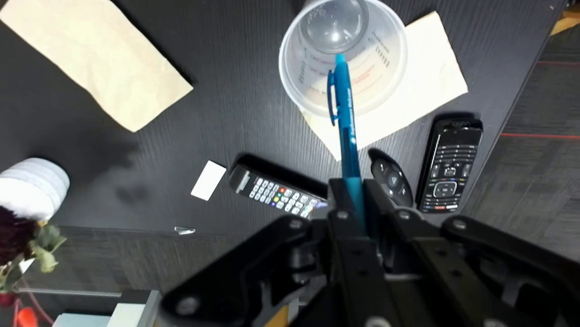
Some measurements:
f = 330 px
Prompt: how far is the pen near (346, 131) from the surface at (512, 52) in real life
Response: About 26.1 centimeters.

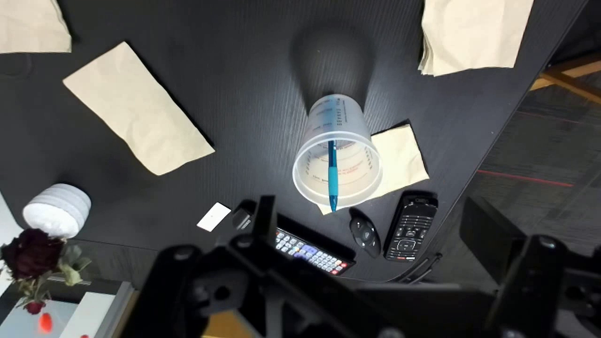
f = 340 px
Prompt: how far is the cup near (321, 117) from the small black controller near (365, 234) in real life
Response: About 24.3 centimeters.

